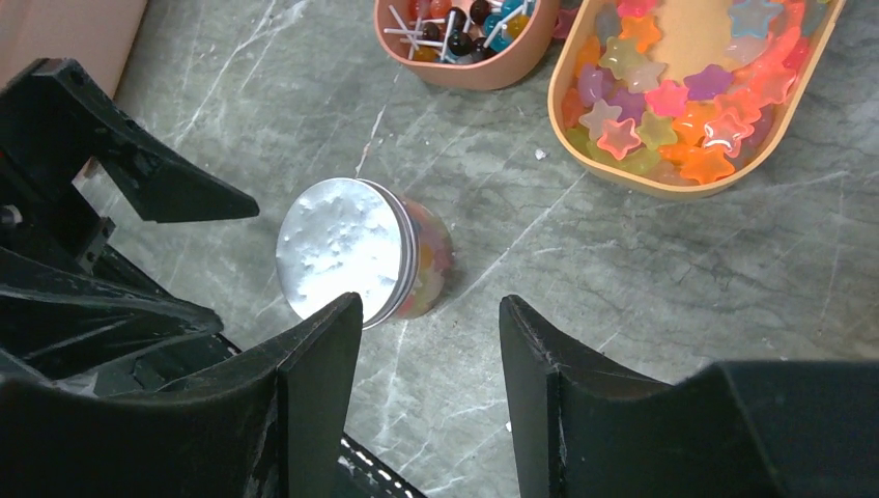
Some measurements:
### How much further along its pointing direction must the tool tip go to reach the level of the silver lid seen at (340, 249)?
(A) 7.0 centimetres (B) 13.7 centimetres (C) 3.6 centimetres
A

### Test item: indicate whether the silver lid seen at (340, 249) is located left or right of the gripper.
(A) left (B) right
A

